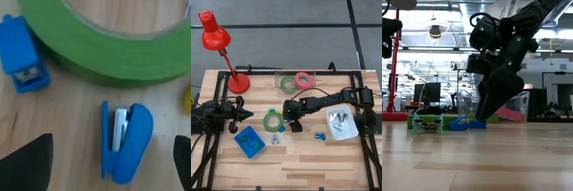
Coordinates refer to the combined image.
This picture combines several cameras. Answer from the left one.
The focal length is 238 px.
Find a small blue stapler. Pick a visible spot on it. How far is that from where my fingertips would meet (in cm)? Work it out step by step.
Where the fingertips would meet: pixel (116, 145), depth ≈ 10.9 cm
Small blue stapler: pixel (22, 54), depth ≈ 10.7 cm
Forward = object depth - fingertip depth = 10.7 - 10.9 = -0.2 cm
Right of the fingertips ≈ -4.3 cm
Down from the fingertips ≈ -4.1 cm
Distance = sqrt(forward^2 + right^2 + down^2) = sqrt((-0.2)^2 + (-4.3)^2 + (-4.1)^2) = 5.9 cm
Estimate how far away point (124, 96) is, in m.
0.13
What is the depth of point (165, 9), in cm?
13.7
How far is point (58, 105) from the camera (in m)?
0.13
